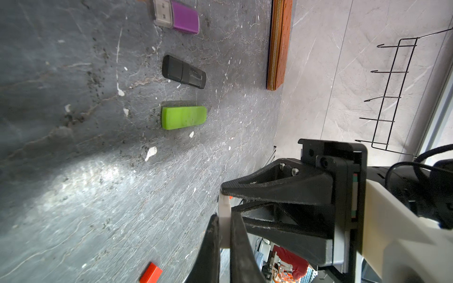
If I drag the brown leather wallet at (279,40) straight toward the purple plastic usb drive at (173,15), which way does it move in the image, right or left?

left

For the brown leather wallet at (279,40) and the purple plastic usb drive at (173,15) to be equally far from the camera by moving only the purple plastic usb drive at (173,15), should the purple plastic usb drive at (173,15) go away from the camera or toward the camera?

away from the camera

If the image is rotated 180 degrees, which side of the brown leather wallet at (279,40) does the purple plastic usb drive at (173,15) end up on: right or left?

right

